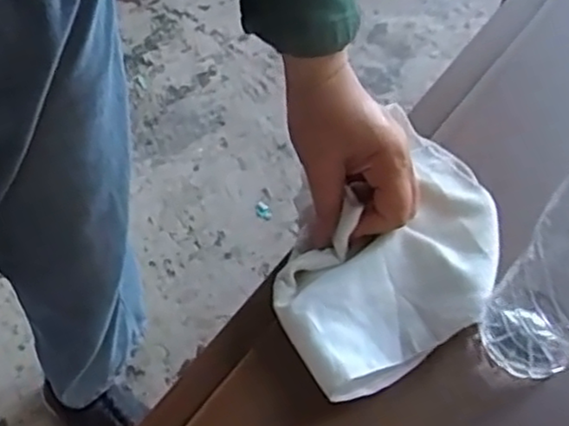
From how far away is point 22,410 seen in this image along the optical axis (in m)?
1.028

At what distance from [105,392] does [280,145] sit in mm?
630

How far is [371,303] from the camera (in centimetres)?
44.8

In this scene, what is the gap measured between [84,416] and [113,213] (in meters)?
0.431

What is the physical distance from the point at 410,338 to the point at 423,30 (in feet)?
4.235

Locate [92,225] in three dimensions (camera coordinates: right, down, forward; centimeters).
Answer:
(-18.7, 1.2, 65.7)

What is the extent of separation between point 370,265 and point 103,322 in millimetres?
402

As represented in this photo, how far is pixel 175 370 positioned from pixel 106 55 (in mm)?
649

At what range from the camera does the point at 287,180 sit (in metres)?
1.356

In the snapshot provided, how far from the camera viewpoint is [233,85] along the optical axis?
1471mm

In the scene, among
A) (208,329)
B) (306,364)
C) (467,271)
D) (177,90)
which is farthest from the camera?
(177,90)

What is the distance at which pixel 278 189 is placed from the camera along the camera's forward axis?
4.397 feet

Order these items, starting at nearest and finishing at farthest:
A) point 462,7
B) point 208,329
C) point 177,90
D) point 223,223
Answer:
1. point 208,329
2. point 223,223
3. point 177,90
4. point 462,7

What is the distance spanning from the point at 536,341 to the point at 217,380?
198 mm

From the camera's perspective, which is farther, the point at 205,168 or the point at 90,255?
the point at 205,168

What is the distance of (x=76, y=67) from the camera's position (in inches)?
21.49

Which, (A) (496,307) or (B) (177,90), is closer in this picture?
(A) (496,307)

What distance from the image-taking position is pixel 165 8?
159.4 centimetres

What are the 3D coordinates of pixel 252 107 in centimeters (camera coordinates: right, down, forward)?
(-6.9, -21.8, 144.4)

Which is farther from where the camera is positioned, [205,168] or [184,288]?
[205,168]

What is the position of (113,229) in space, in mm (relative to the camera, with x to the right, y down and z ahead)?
(-172, 17, 682)

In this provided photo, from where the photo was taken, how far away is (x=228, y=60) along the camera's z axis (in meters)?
1.511

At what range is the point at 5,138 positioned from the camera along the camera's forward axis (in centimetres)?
55.6
